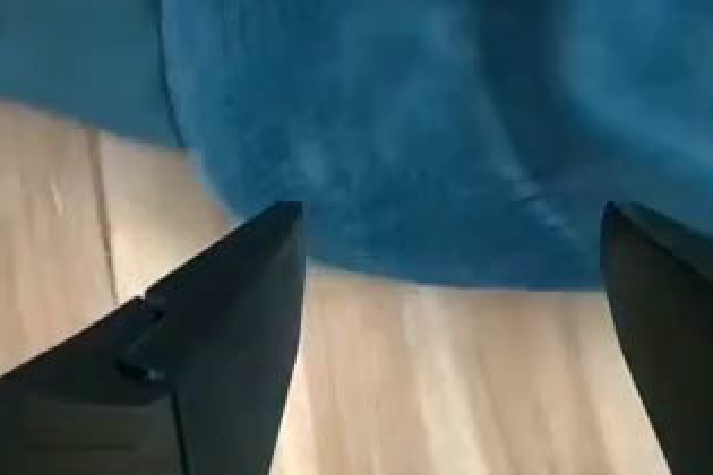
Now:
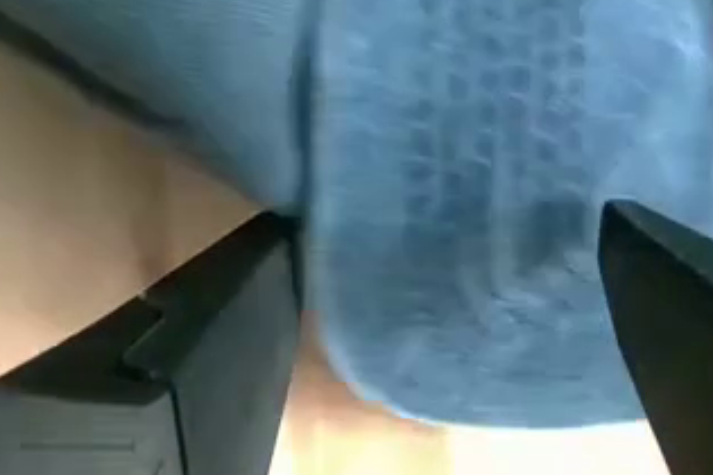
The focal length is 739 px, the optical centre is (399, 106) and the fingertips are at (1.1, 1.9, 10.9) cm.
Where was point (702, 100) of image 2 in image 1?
[458, 71]
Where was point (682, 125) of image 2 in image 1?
[439, 88]
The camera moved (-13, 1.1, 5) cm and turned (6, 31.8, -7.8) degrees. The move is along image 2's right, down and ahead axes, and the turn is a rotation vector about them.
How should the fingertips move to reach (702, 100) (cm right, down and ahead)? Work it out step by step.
Same point in image 1: (458, 71)
Lens distortion: small
Without the rotation = (458, 71) rotated by (-6, -31.8, 7.8) degrees = (19, 129)
Parallax in x = 19 - 702 = -683 px
Pixels from centre = 19 - 399 = -380 px
Depth = (focal length × move right - pixels from centre × move ahead) / parallax = (739 × (-13) - (-380) × 5) / (-683) = (-9607 - (-1900)) / (-683) = -7707 / (-683) = 11.3 cm
Right of the camera = (x - centre x) × depth / focal length = (702 - 399) × 11.3 / 739 = 4.6 cm
Down from the camera = (y - centre y) × depth / focal length = (100 - 106) × 11.3 / 739 = -0.1 cm
From the fingertips = (right, down, depth) - fingertips = (4.6, -0.1, 11.3) - (1.1, 1.9, 10.9) = (3.5, -2.0, 0.4) cm
Is that point where the fingertips would close? maybe
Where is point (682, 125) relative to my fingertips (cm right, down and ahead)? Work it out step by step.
Same point in image 1: (439, 88)
Lens distortion: small
Without the rotation = (439, 88) rotated by (-6, -31.8, 7.8) degrees = (-9, 145)
Parallax in x = -9 - 682 = -691 px
Pixels from centre = -9 - 399 = -408 px
Depth = (focal length × move right - pixels from centre × move ahead) / parallax = (739 × (-13) - (-408) × 5) / (-691) = (-9607 - (-2040)) / (-691) = -7567 / (-691) = 11.0 cm
Right of the camera = (x - centre x) × depth / focal length = (682 - 399) × 11.0 / 739 = 4.2 cm
Down from the camera = (y - centre y) × depth / focal length = (125 - 106) × 11.0 / 739 = 0.3 cm
From the fingertips = (right, down, depth) - fingertips = (4.2, 0.3, 11.0) - (1.1, 1.9, 10.9) = (3.1, -1.6, 0.1) cm
Is that point where the fingertips would close? maybe
